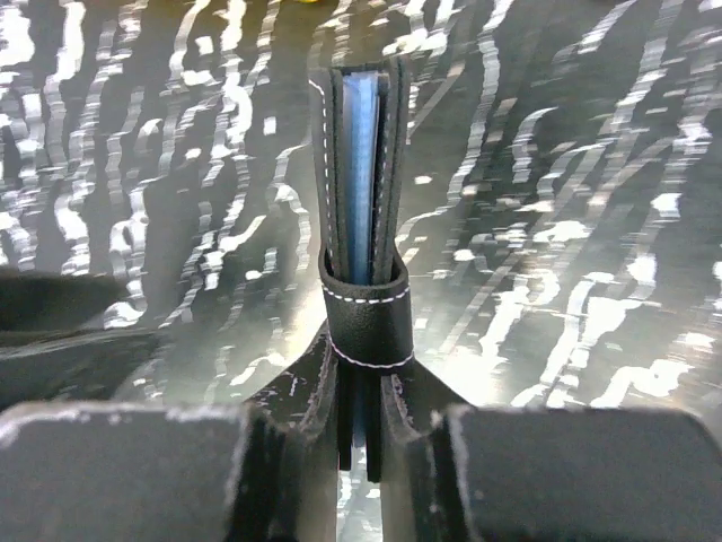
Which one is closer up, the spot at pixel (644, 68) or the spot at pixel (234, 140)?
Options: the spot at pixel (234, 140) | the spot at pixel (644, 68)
the spot at pixel (644, 68)
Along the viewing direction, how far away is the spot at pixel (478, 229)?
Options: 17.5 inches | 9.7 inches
9.7 inches
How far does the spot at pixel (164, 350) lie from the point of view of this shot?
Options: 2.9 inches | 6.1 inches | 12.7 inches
12.7 inches
